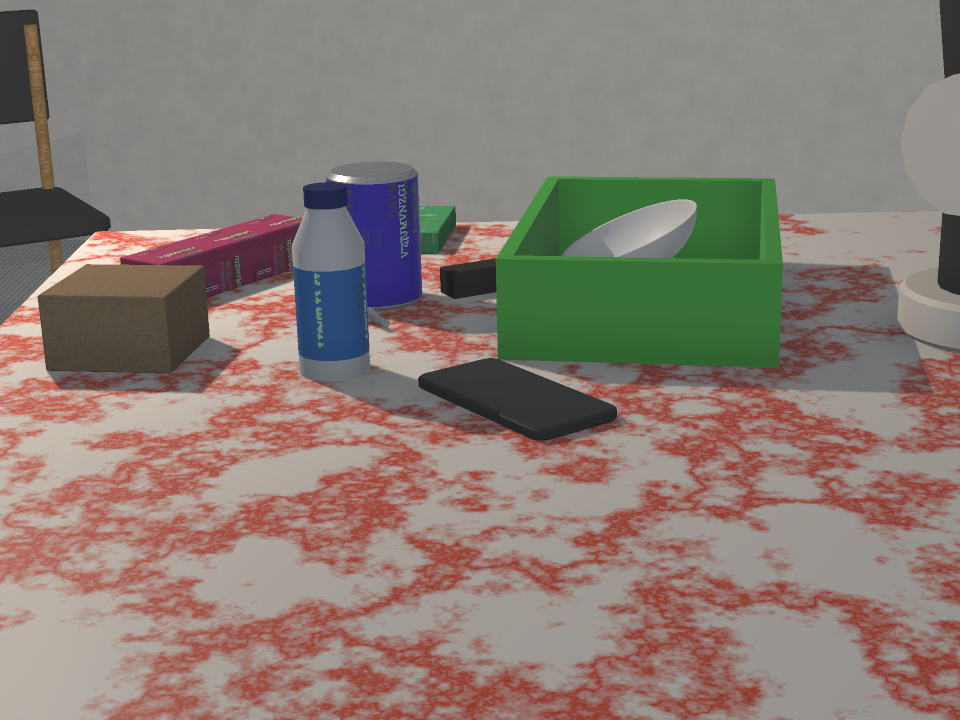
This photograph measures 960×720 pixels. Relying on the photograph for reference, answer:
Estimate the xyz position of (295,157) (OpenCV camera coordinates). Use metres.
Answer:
(-0.565, -0.620, 4.638)

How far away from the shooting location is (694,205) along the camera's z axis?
1236mm

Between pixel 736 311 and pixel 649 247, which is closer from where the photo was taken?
pixel 736 311

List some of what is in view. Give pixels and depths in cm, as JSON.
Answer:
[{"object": "bottle", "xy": [330, 288], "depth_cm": 103.8}]

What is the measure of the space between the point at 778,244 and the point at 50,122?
4.101m

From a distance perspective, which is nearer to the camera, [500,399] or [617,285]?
[500,399]

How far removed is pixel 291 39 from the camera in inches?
178.16

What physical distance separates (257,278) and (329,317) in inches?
11.62

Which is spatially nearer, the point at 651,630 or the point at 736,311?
the point at 651,630

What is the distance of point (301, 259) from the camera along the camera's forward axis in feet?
3.408

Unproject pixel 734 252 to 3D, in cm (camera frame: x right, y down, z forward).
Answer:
(22.5, -9.5, 133.8)

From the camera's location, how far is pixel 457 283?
125.0cm

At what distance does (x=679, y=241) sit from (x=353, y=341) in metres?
0.302

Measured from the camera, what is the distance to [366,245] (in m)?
1.203

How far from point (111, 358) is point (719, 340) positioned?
1.422ft

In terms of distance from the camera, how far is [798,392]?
101.4 centimetres

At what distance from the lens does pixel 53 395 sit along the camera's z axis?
1.045 m

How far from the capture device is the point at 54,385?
1.065m
